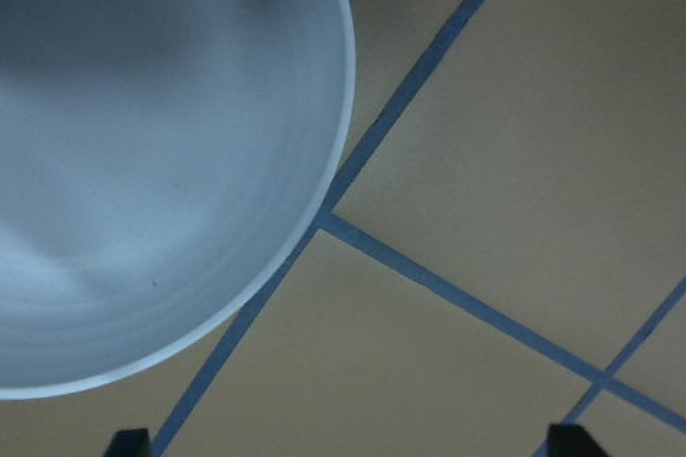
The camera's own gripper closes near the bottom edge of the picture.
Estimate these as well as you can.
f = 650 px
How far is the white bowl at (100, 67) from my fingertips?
Distance is 16.7 cm.
